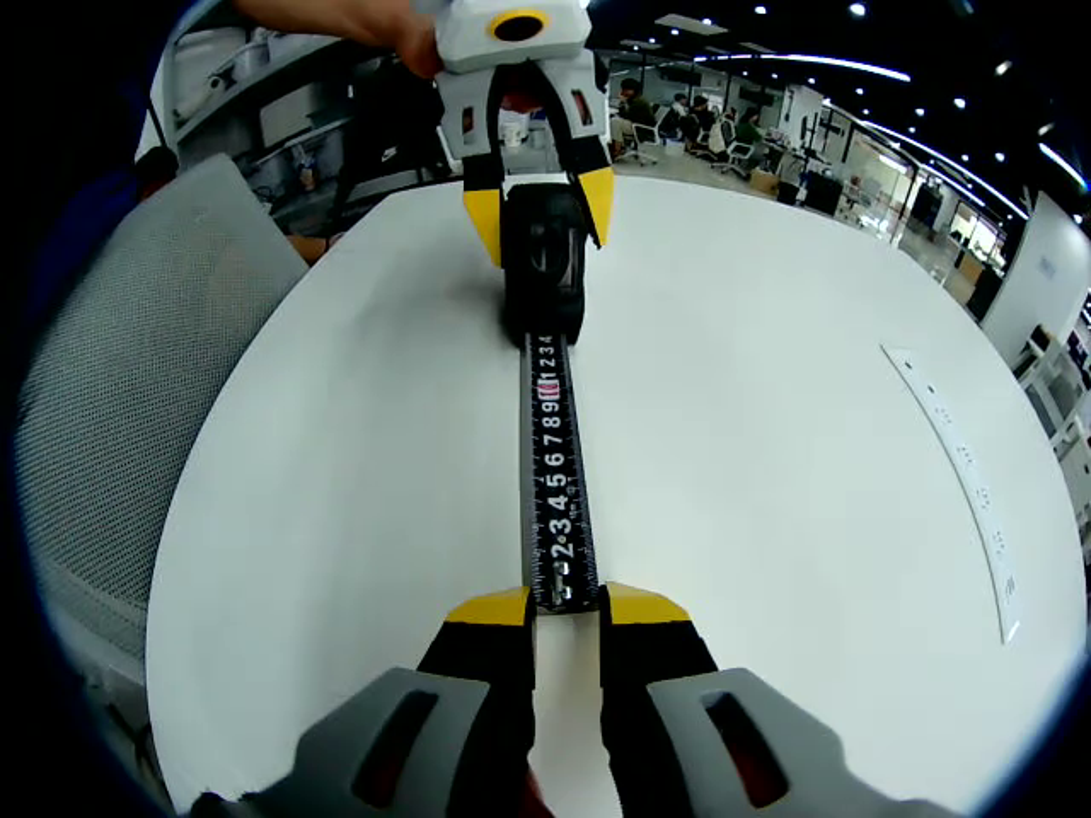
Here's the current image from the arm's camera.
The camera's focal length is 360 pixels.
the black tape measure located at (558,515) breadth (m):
0.02
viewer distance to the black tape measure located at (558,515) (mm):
130
